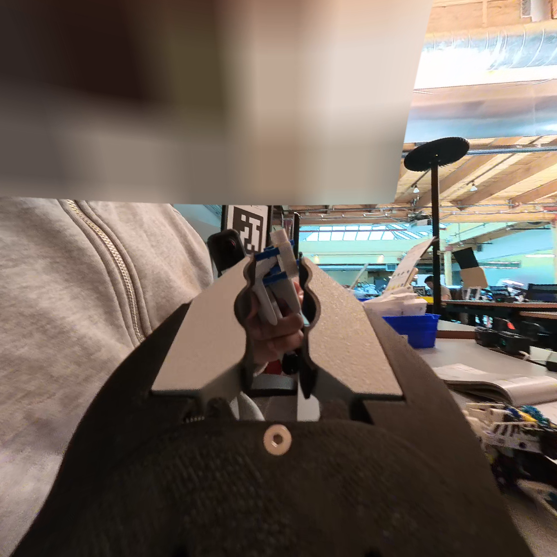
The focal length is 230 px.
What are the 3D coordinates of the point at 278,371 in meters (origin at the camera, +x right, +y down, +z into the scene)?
(0.001, 0.225, 0.566)

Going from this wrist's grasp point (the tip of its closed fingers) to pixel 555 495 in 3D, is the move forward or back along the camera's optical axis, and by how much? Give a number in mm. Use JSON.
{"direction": "forward", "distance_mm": 36}

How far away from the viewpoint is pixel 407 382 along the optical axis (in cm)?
6.5

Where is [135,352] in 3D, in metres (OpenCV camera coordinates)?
(-0.045, 0.023, 0.073)

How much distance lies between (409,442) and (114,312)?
0.172 metres

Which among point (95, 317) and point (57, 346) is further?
point (95, 317)

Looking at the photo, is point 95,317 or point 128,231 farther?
point 128,231

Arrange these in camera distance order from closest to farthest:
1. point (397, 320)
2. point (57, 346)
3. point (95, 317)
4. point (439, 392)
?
1. point (439, 392)
2. point (57, 346)
3. point (95, 317)
4. point (397, 320)

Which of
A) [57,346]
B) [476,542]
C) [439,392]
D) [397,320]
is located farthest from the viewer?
[397,320]

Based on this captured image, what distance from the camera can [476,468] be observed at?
4.9 cm

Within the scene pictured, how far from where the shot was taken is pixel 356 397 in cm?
6.3

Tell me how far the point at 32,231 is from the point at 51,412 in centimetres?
9.2

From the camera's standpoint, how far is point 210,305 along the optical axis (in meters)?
0.093

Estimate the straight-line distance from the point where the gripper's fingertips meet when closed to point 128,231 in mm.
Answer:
132

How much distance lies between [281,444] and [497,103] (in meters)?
3.444

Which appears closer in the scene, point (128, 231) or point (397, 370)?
point (397, 370)

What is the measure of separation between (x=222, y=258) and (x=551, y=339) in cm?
298.9

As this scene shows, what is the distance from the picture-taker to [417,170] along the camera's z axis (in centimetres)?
190.9

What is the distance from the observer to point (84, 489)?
4.6 centimetres

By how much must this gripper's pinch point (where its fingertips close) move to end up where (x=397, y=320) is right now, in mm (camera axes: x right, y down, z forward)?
(350, 139, 537)

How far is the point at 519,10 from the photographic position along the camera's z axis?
2.056 meters

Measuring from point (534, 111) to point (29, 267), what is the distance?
3661 millimetres

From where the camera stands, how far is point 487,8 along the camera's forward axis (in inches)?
82.14

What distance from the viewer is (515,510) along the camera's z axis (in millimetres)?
187

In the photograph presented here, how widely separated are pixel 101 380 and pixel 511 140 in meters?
5.597

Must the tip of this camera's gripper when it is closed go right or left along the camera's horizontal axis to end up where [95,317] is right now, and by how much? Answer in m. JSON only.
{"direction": "left", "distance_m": 0.112}

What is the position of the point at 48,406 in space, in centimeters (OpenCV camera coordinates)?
(-10.6, 5.9, 10.7)
